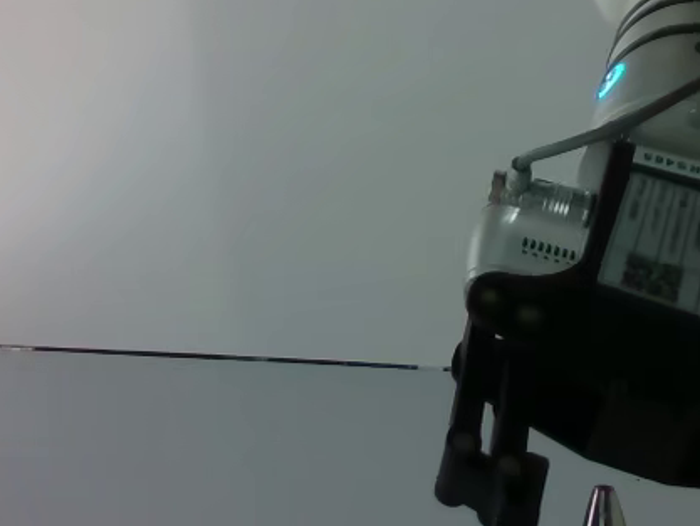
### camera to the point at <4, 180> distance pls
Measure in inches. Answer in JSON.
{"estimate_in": 33.8}

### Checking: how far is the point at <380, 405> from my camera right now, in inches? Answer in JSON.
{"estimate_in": 31.1}

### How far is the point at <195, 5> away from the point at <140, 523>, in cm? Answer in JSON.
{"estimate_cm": 36.7}

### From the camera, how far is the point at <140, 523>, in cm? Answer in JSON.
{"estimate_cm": 71.0}

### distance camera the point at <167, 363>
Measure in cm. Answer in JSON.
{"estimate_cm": 88.0}

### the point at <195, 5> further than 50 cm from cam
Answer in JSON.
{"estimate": true}

